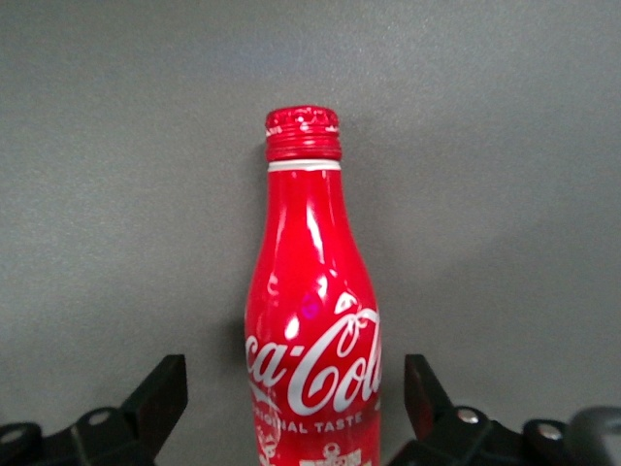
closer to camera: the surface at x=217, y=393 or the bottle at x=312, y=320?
The bottle at x=312, y=320, I think.

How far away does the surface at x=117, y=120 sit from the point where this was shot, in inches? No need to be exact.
Estimated at 6 inches.

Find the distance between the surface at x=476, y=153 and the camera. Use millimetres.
Looks like 173 millimetres.

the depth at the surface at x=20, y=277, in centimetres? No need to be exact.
I'd say 16 centimetres.

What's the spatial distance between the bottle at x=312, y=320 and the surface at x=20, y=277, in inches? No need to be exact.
My estimate is 5 inches.

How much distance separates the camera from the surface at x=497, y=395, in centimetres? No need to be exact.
I'd estimate 19 centimetres.

